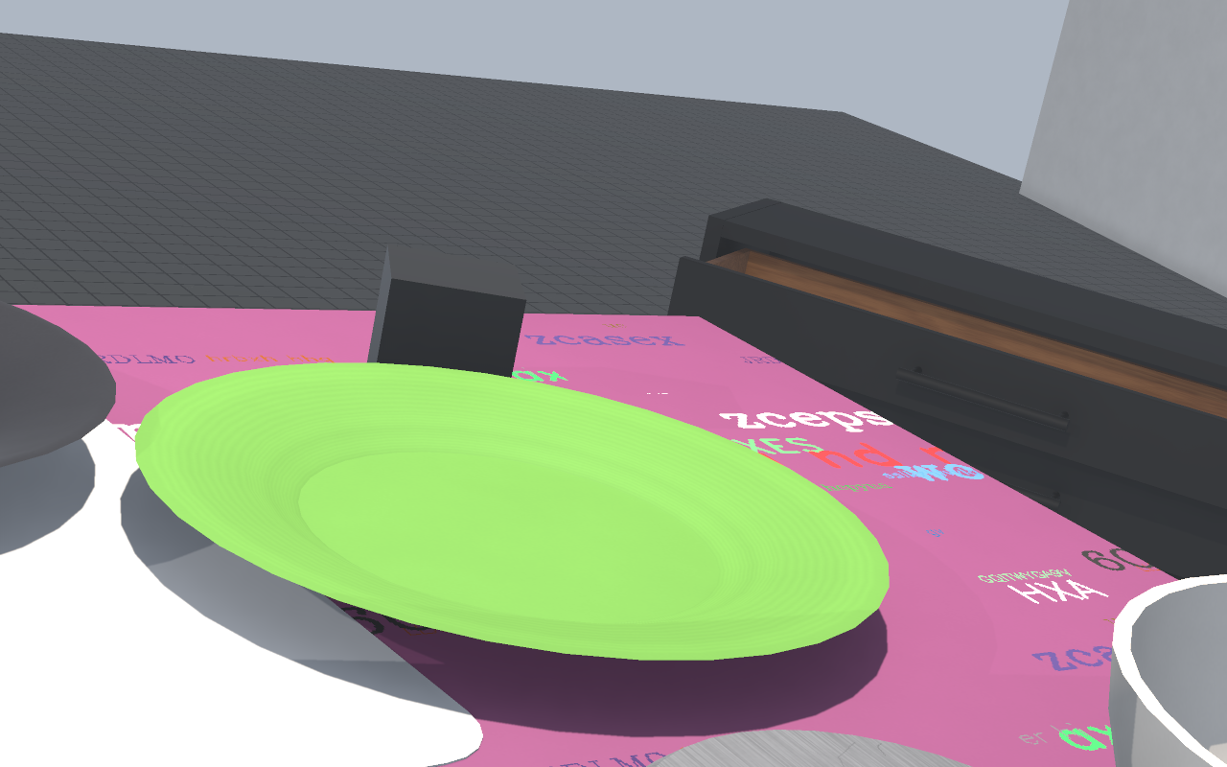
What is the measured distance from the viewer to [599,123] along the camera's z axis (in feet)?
17.876

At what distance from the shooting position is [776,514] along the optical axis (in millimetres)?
503

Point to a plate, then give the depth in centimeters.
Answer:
[512, 511], 49.0 centimeters

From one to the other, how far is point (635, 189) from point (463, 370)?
4.179m

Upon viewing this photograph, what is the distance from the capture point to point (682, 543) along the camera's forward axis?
0.492 metres

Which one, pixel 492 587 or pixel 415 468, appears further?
pixel 415 468

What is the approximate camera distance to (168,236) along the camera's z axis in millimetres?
3529

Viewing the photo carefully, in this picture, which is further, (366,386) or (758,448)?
(758,448)

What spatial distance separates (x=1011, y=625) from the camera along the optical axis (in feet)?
1.630

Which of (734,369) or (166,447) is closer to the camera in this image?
(166,447)

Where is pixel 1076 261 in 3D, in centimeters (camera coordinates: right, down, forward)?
(108.7, -28.7, 495.0)

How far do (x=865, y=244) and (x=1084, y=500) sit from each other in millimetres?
353

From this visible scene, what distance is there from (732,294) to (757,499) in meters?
1.468

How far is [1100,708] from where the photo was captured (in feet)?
1.508

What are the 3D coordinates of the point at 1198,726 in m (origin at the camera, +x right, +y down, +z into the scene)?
(0.107, 0.063, 0.386)

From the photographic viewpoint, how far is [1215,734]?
1.275ft

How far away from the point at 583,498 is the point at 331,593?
11.9 centimetres

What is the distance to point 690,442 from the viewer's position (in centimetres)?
53.8
